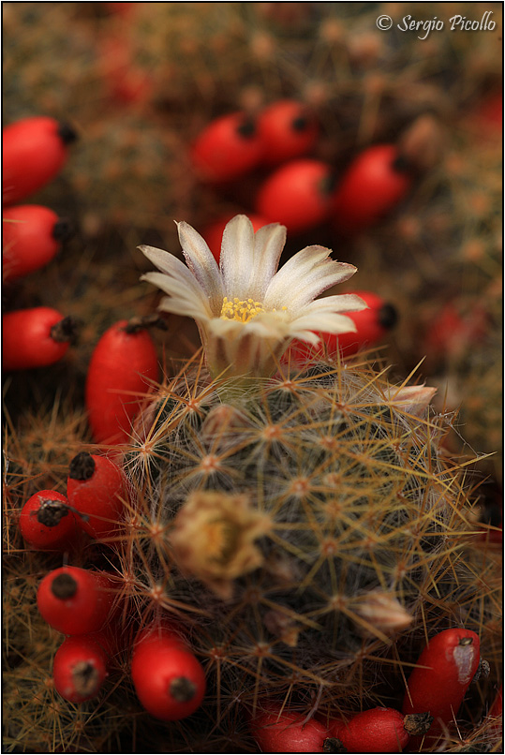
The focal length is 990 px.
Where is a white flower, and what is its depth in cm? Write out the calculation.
Location: (251, 294)
Edges: (142, 275), (363, 307)
Span in pixels = √((363 − 142)² + (307 − 275)²) = 223 px
True span ≈ 1.8 cm
Distance = focal length × true span ÷ span in pixels = 990 × 1.8 ÷ 223 = 8.0 cm
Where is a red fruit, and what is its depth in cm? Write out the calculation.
Location: (119, 380)
Edges: (104, 442), (132, 323)
Span in pixels = √((132 − 104)² + (442 − 323)²) = 122 px
True span ≈ 1.0 cm
Distance = focal length × true span ÷ span in pixels = 990 × 1.0 ÷ 122 = 8.1 cm
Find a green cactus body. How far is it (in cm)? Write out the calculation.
Location: (303, 520)
Edges: (168, 391), (409, 629)
Span in pixels = √((409 − 168)² + (629 − 391)²) = 339 px
True span ≈ 2.4 cm
Distance = focal length × true span ÷ span in pixels = 990 × 2.4 ÷ 339 = 7.0 cm
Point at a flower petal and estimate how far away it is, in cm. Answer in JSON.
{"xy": [304, 278], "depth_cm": 7.9}
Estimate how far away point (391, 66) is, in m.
0.11
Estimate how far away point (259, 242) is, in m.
0.08
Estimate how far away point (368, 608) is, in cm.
6.9
